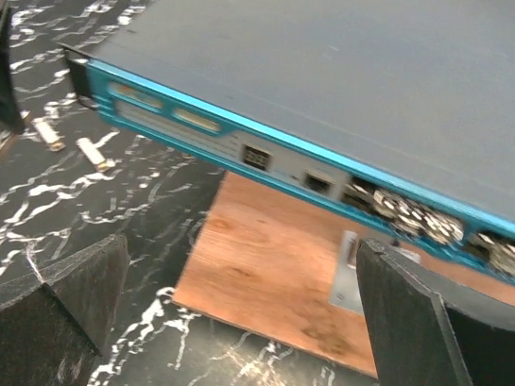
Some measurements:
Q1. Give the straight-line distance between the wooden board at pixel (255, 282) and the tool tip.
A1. 0.341 meters.

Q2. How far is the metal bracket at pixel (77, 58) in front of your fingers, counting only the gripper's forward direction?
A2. 0.114 meters.

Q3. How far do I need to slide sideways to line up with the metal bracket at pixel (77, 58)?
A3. Left 0.088 meters.

